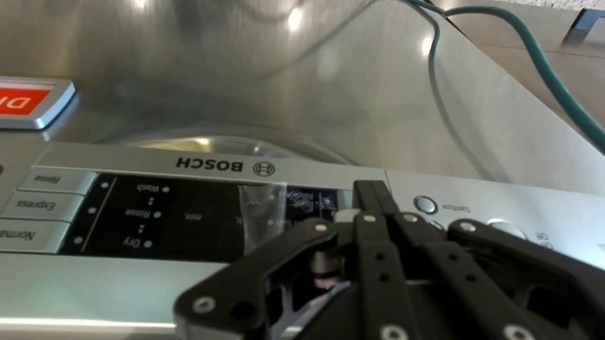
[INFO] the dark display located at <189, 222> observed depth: 16 centimetres
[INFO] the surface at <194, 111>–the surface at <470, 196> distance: 20 centimetres
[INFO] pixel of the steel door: <293, 99>
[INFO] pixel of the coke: Coke not found
